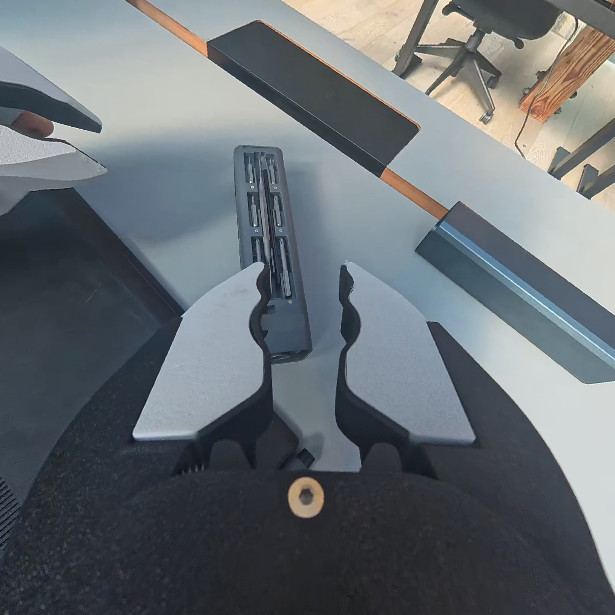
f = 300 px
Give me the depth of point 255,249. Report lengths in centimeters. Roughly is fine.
21 centimeters
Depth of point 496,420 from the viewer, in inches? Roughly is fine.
3 inches
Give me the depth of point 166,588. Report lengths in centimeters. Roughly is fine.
4 centimeters
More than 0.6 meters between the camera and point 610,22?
Yes
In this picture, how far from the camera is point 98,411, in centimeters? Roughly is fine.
7 centimeters
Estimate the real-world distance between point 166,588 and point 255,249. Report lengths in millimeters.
182 millimeters
